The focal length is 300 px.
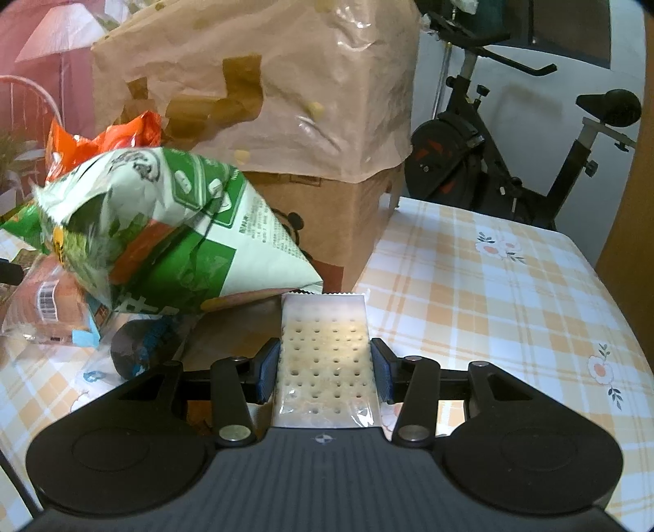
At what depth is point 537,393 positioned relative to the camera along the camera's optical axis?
0.203 feet

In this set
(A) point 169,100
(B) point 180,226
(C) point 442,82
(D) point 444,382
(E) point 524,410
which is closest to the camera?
(E) point 524,410

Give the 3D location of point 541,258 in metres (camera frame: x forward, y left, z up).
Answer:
(0.291, -0.254, 0.014)

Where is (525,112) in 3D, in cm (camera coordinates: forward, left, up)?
(97.5, -87.3, 68.6)

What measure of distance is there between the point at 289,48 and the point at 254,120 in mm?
47

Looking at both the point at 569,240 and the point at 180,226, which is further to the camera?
the point at 569,240

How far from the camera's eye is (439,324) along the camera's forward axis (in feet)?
0.658

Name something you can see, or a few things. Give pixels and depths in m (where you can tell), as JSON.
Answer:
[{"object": "pale green bag", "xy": [164, 229], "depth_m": 0.100}, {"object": "dark round packet", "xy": [139, 348], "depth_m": 0.142}, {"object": "exercise bike", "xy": [492, 162], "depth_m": 0.977}, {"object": "orange bag", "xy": [102, 139], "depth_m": 0.155}, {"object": "pink pack", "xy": [45, 303]}, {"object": "clear-wrapped cracker pack", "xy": [325, 352]}]

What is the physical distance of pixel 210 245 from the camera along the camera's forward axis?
0.127m

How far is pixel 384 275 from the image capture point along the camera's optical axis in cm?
24.9

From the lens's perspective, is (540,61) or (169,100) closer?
(169,100)

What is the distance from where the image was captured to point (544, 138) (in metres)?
0.935

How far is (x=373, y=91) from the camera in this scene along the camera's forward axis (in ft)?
0.459

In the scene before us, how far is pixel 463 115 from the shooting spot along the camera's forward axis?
1.033 metres

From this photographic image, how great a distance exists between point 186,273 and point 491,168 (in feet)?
3.855

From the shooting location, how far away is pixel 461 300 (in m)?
0.224

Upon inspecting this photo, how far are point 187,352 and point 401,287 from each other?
163 mm

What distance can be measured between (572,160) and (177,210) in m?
1.044
